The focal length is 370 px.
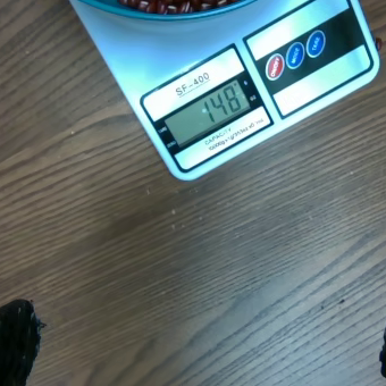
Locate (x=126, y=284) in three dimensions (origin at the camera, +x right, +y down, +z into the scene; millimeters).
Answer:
(-48, 67, 276)

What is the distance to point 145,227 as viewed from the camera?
0.880ft

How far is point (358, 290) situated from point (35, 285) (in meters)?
0.240

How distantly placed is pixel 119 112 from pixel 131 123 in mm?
10

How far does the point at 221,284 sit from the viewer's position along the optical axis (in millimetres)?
273

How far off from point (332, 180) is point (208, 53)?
12.3cm

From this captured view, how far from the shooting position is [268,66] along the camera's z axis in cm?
22.6

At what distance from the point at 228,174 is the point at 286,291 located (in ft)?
0.323

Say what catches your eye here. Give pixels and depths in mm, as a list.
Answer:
- white scale (315, 94): 232 mm

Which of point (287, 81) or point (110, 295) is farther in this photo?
point (110, 295)

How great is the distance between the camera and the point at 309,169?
0.255 metres

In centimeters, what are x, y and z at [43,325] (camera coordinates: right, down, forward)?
(-11.2, 9.9, 28.5)

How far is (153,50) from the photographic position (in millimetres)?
225

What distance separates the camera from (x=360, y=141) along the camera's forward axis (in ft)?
0.821

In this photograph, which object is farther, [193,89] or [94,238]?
[94,238]

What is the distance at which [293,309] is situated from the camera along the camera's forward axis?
27.4 centimetres

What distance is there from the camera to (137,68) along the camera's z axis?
0.228 metres

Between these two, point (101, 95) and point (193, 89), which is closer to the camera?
point (193, 89)
